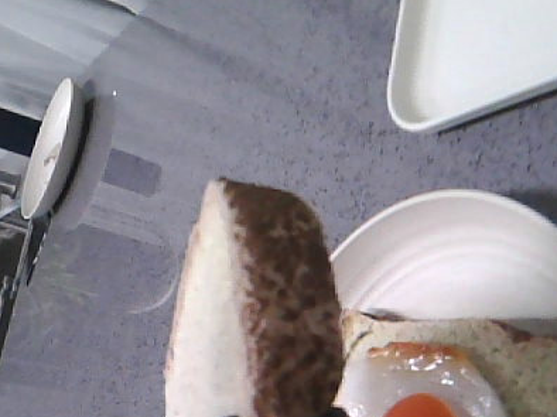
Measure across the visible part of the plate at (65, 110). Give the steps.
Physical span ≈ 20.3 cm
Edges: (31, 218), (76, 86)
Span in pixels = √((76 − 31)² + (218 − 86)²) = 139 px
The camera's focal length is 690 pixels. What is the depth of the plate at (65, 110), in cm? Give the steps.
Depth = focal length × physical span ÷ span in pixels = 690 × 20.3 ÷ 139 = 100.8 cm
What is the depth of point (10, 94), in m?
1.26
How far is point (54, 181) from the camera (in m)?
0.98
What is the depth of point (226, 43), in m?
0.56
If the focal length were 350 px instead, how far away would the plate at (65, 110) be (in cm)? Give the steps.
Depth = focal length × physical span ÷ span in pixels = 350 × 20.3 ÷ 139 = 51.1 cm
